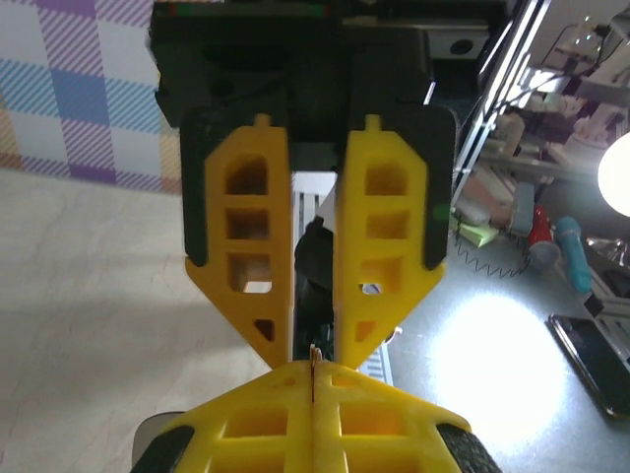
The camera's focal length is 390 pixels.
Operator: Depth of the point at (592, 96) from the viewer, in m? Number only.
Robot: 0.642
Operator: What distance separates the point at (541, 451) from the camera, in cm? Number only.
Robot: 43.4
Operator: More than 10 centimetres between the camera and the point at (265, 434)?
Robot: no
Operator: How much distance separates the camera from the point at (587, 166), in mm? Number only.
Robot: 1121
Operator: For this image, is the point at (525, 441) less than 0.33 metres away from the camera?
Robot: no
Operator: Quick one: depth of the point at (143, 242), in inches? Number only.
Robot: 22.9
